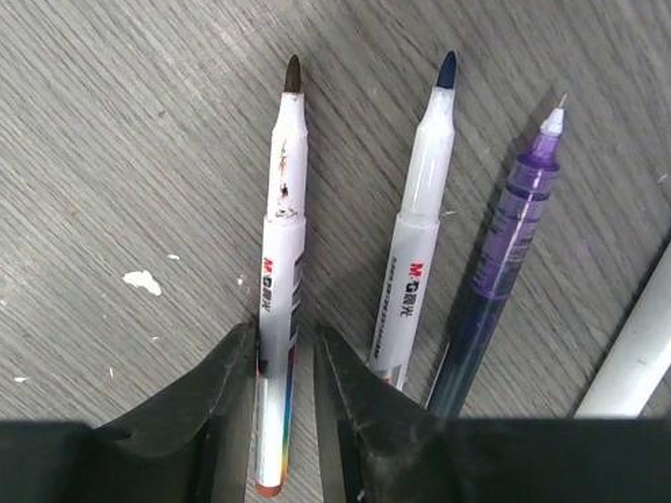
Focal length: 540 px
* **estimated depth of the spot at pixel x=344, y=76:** 115 mm
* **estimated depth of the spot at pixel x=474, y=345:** 138 mm
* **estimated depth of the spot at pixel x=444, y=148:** 115 mm
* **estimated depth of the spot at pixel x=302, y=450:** 172 mm
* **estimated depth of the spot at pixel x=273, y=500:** 186 mm
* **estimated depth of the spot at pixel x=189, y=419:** 79 mm
